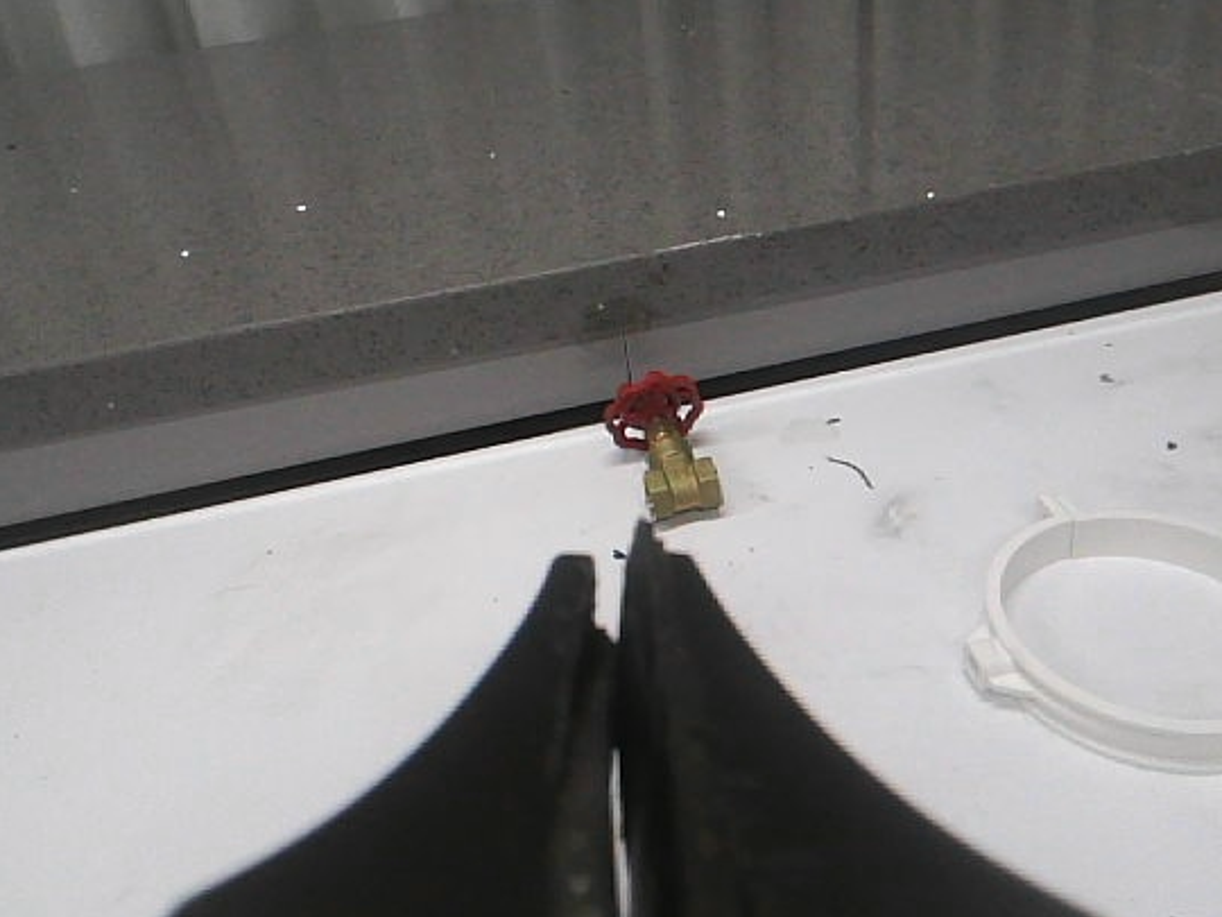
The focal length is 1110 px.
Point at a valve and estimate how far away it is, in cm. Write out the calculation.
Location: (655, 408)
Endpoints: (646, 377), (675, 513)
Size in the image = sqrt((675 - 646)**2 + (513 - 377)**2) = 139 px
True size ~ 7.0 cm
Depth = focal length * true size / size in the image = 1110 * 7.0 / 139 = 55.9 cm
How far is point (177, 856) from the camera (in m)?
0.400
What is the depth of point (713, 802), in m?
0.074
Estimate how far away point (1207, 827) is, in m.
0.365
